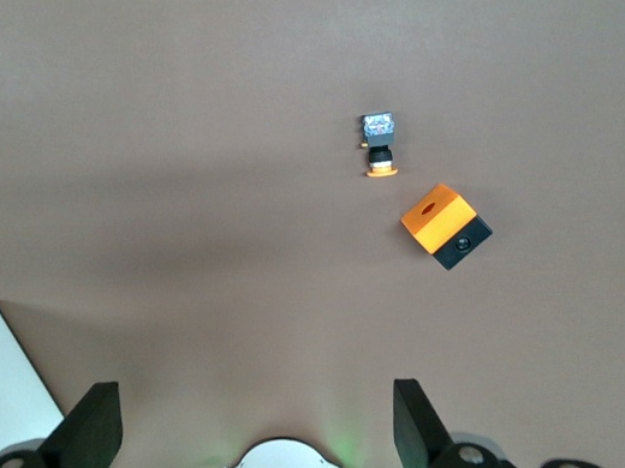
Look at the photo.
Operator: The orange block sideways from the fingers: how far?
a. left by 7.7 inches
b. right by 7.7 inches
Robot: b.
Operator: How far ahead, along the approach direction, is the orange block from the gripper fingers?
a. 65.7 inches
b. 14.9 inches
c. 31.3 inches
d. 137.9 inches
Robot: b.
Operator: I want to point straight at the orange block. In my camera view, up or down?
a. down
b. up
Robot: b.
